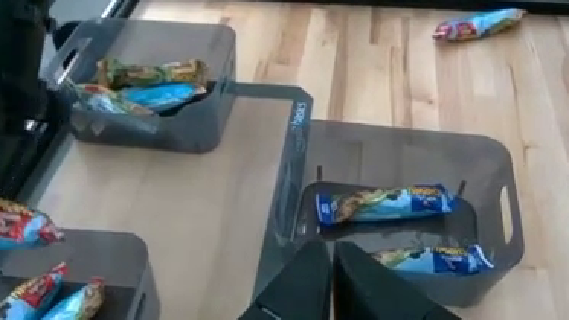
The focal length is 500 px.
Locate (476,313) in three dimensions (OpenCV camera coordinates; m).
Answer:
(0.165, 0.132, 0.419)

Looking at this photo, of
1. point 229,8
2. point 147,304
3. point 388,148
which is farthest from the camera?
point 229,8

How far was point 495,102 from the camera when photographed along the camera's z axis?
59.2cm

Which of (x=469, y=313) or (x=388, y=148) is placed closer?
(x=469, y=313)

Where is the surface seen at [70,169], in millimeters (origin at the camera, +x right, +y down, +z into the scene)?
(-236, 11, 545)

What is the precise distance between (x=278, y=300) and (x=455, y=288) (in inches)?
14.70

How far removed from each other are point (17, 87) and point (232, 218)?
248mm

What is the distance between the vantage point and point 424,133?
0.47 meters

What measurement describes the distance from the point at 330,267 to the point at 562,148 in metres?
0.54

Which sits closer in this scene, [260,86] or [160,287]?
[160,287]

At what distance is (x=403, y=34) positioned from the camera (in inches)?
27.05

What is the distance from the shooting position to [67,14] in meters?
2.25

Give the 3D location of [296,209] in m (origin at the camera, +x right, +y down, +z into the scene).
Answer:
(0.012, 0.050, 0.493)

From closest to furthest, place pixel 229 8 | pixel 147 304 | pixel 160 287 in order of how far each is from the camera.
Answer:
pixel 147 304
pixel 160 287
pixel 229 8

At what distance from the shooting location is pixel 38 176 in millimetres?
540

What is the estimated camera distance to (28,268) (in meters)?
0.44

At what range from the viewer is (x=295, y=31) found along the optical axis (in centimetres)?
70.2

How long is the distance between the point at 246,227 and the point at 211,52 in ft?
0.77

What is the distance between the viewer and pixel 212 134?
0.55m

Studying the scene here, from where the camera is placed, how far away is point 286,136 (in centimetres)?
56.8

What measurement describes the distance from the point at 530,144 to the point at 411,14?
275 millimetres

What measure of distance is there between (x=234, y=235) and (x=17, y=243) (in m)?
0.21

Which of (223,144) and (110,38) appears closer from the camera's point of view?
(223,144)
